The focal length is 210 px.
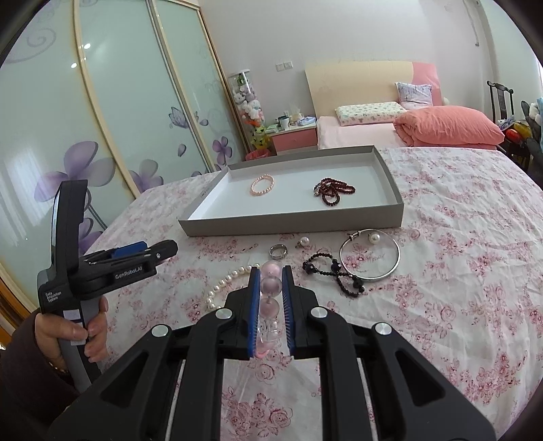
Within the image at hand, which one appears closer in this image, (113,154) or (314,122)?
(113,154)

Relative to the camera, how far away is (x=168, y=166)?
49.69 inches

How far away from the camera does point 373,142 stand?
1182mm

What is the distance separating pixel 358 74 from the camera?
5.189 feet

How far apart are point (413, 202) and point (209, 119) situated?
186.0 cm

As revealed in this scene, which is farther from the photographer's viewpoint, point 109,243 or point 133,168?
point 133,168

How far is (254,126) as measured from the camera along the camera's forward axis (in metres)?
2.081

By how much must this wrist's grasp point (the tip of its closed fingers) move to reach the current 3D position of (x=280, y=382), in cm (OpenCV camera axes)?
(0.7, 9.3, 0.1)

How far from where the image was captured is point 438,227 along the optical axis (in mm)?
198

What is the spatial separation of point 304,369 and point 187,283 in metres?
0.181

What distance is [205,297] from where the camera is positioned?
0.736ft

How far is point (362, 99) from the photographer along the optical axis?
172.3 cm

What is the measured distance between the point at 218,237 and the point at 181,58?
72.11 inches

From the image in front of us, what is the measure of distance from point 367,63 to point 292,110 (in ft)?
3.227

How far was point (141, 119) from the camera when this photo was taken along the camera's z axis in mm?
1014

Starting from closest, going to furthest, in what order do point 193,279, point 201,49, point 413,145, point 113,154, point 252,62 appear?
point 193,279
point 113,154
point 413,145
point 201,49
point 252,62

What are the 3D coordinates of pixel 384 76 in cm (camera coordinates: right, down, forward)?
(114.0, -145.1, 150.3)

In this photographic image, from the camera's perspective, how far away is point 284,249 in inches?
9.99

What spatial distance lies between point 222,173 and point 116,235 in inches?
12.96

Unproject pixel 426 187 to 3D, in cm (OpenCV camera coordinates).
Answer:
(24.7, -5.2, 26.4)

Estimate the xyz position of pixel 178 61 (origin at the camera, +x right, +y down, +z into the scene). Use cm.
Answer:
(-77.1, -132.4, 124.3)

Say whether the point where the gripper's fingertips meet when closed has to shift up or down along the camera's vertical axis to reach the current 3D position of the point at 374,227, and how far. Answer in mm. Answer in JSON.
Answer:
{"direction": "up", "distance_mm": 28}

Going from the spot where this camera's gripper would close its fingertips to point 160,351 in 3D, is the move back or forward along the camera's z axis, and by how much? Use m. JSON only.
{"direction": "back", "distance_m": 0.079}

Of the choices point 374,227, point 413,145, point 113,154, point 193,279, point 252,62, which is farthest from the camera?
point 252,62

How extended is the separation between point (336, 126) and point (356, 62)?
2.652 feet

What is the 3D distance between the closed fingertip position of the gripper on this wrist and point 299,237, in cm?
13.9

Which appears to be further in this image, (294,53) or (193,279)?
(294,53)
